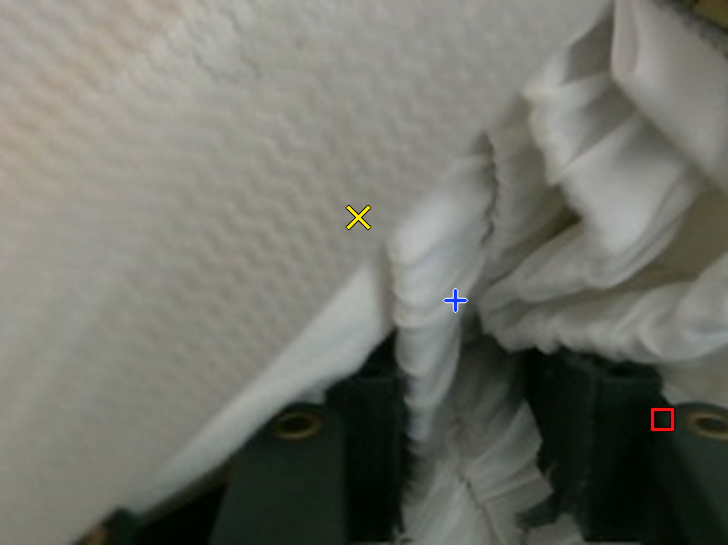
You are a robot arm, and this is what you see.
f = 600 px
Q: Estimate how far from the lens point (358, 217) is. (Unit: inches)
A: 2.6 inches.
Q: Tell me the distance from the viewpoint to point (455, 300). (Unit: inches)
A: 3.2 inches.
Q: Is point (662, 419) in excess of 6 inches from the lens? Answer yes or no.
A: No.
